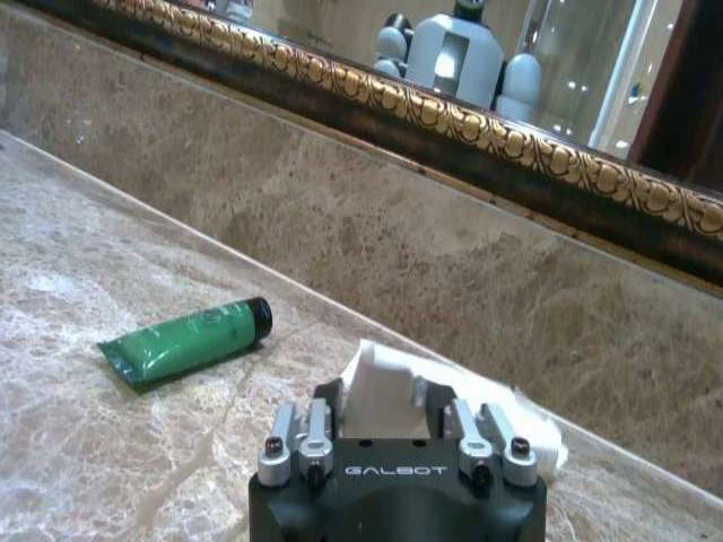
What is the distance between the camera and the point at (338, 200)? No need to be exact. 38 centimetres
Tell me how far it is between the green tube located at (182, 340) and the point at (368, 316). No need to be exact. 20 centimetres
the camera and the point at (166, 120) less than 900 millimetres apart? yes
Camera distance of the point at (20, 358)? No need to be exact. 20 centimetres
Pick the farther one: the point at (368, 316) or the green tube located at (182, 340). the point at (368, 316)
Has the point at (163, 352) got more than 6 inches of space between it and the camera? yes
